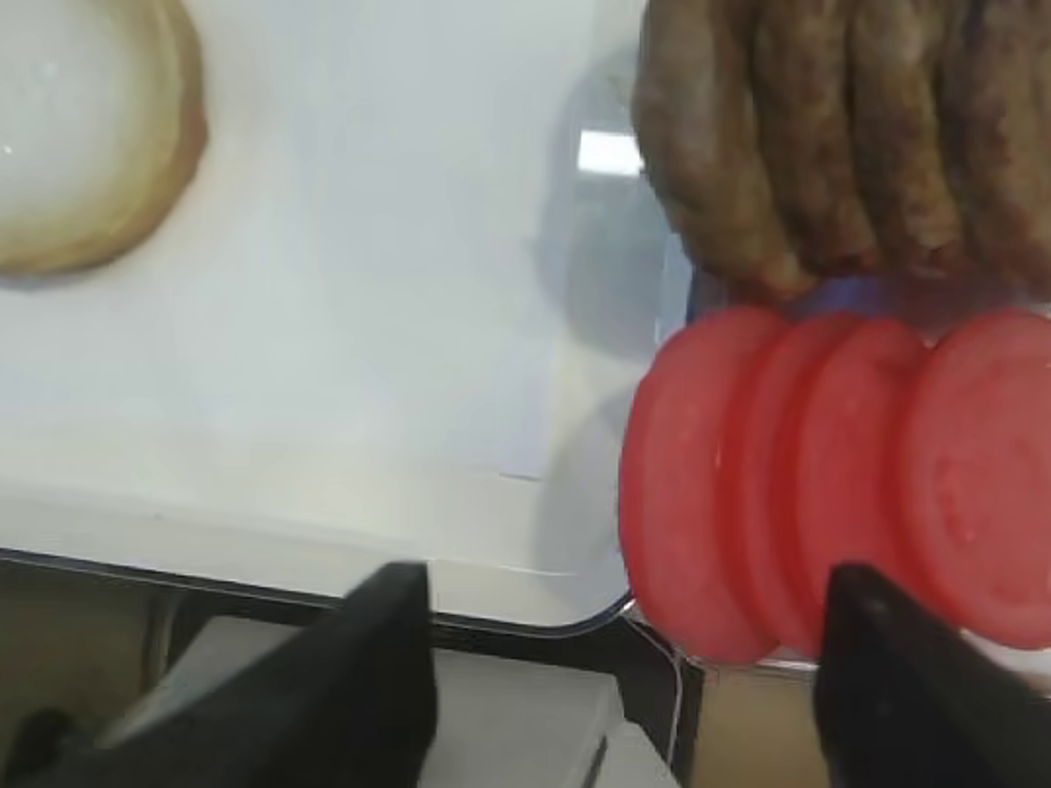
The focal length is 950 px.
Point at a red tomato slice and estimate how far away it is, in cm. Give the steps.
Position in the image: (1024, 472)
Endpoints: (1016, 646), (1032, 315)
Size in the image = sqrt((1032 - 1016)^2 + (646 - 315)^2) = 331 px
Real size: about 8.0 cm
Depth = focal length * real size / size in the image = 950 * 8.0 / 331 = 23.0 cm
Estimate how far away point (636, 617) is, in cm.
25.5
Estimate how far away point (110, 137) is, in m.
0.247
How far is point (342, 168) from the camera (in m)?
0.263
